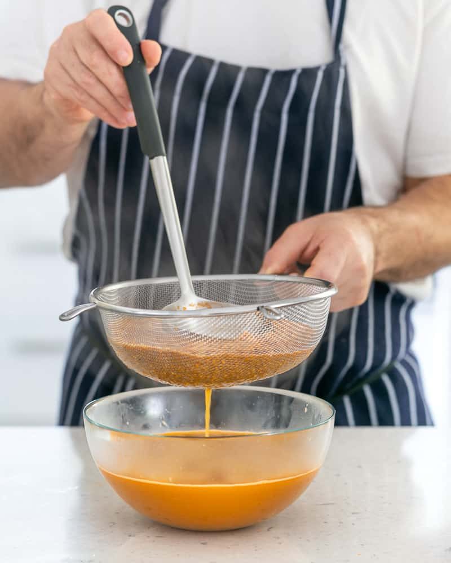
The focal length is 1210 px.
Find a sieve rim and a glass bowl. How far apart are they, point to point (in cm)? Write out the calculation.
Sieve rim: at (216, 311), depth ≈ 101.0 cm
Glass bowl: at (215, 463), depth ≈ 94.9 cm
Difference across the image ≈ 11.9 cm
Depth difference = 101.0 − 94.9 = 6.1 cm
Total distance = √(difference across the image² + depth difference²) = √(11.9² + 6.1²) = 13.4 cm
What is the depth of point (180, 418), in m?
1.08
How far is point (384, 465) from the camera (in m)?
1.15
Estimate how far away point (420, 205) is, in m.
1.39
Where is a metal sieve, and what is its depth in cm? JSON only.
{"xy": [242, 326], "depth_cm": 103.3}
